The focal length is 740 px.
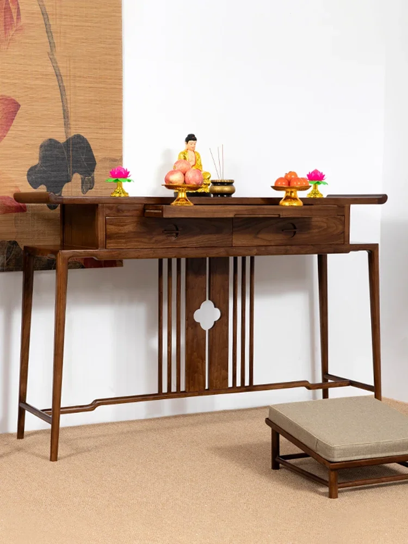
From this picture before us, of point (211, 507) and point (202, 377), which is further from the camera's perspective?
point (202, 377)

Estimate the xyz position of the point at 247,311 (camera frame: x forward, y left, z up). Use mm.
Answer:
(3688, -216, -200)

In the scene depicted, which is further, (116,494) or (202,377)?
(202,377)

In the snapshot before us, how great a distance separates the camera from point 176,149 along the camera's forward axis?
11.1 feet

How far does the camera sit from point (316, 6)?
3676 mm

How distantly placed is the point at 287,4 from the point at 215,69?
20.6 inches

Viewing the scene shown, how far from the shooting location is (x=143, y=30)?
10.8 feet

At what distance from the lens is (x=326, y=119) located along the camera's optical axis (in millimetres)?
3750

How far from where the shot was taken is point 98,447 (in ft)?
9.77

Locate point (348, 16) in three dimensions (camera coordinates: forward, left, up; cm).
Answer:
(375, -74, 130)

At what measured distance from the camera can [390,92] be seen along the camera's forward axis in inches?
152

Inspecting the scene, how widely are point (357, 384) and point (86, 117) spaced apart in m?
1.70

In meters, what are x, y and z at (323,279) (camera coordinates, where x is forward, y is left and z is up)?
(3.62, -0.59, -0.04)

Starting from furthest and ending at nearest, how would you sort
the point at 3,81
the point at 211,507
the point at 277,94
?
the point at 277,94
the point at 3,81
the point at 211,507

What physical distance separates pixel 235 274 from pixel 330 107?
108 centimetres

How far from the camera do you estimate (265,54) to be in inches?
141

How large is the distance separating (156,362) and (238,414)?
0.47 meters

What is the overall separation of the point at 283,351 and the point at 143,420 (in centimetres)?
80

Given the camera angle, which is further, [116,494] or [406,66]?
[406,66]

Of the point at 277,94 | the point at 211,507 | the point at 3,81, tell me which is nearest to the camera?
the point at 211,507

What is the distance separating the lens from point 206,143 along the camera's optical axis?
3467 millimetres

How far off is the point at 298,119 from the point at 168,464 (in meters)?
1.85

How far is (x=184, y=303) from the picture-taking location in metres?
3.48
